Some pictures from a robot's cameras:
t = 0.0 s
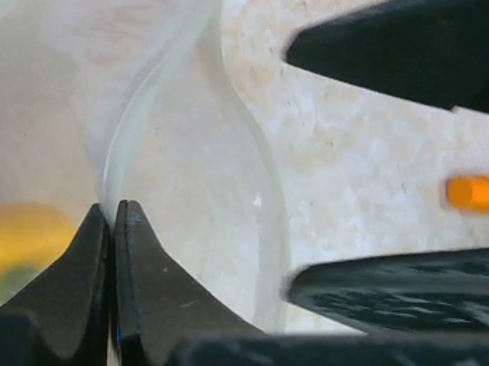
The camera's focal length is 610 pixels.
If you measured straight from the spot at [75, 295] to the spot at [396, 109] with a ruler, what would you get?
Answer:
463 mm
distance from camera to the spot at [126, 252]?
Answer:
110 mm
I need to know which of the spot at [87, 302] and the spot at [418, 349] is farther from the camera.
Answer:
the spot at [87, 302]
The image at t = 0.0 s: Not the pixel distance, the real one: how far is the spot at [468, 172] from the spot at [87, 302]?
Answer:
516 mm
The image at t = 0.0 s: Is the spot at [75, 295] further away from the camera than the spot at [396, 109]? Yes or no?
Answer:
no
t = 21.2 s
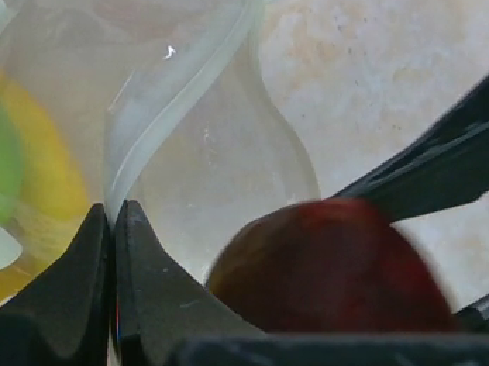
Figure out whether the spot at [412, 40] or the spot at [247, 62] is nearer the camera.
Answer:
the spot at [247, 62]
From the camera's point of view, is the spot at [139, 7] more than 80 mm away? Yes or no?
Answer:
yes
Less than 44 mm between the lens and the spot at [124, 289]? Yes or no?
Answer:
no
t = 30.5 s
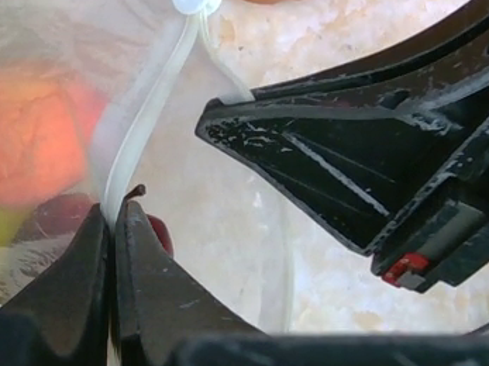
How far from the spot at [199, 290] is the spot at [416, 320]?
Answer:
447 mm
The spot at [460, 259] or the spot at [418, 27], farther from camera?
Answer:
the spot at [418, 27]
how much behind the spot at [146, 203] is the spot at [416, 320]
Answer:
117 mm
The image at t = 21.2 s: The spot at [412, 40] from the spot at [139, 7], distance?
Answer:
329 mm
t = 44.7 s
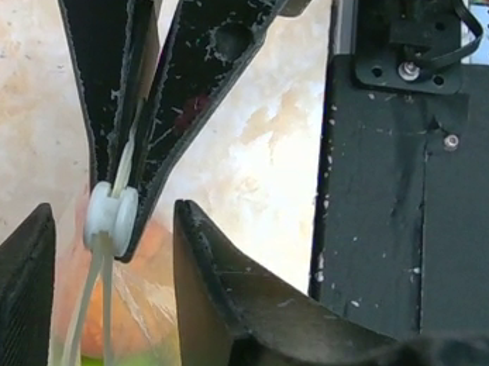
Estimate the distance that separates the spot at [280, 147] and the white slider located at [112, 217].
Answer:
274 mm
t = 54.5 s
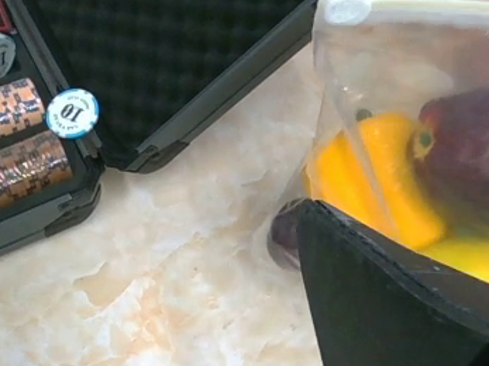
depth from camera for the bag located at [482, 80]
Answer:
264 mm
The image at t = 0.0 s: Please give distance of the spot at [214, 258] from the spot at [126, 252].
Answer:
293 mm
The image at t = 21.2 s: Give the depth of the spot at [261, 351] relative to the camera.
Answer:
34 mm
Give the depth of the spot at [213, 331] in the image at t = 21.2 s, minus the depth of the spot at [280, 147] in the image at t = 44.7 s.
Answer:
-334 mm
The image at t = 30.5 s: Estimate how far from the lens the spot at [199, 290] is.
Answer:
95 mm
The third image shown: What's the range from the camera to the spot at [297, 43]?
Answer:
488 mm
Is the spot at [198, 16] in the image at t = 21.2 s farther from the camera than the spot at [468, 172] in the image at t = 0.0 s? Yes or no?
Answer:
no
